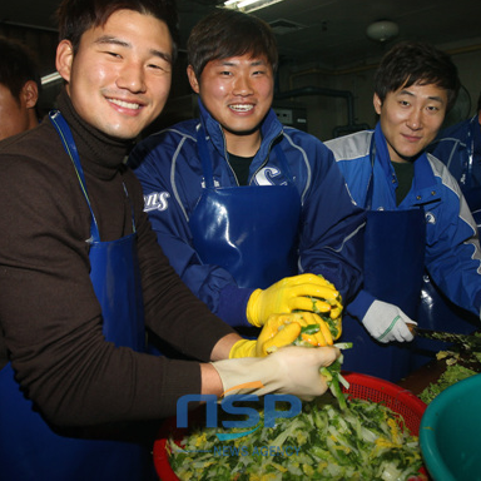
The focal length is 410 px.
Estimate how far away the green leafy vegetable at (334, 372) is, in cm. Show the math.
Edges: (344, 342), (341, 409)
True span ≈ 21.8 cm
Span in the image = √((344 - 341)² + (409 - 342)²) = 67 px
Depth = focal length · true span / span in the image = 410 · 21.8 / 67 = 133.4 cm
